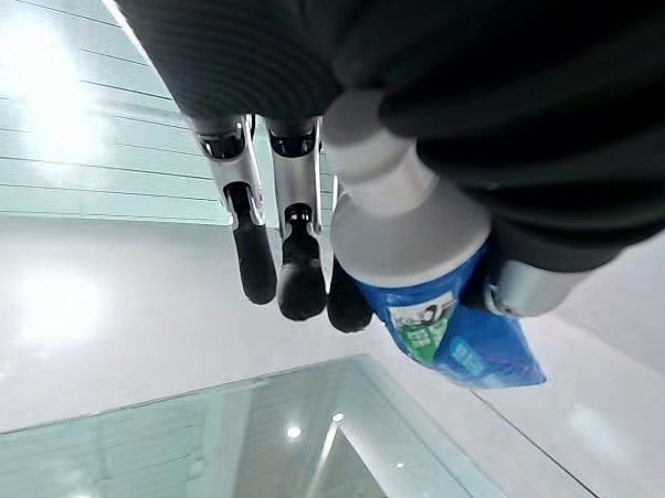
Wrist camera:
Where along the depth axis is pixel (566, 263), counting from the camera? 2.9 in
More than 2 in between the camera and pixel (588, 246)? (Y/N) Y
Could you estimate how far pixel (558, 249) is from the camera? 2.7 in
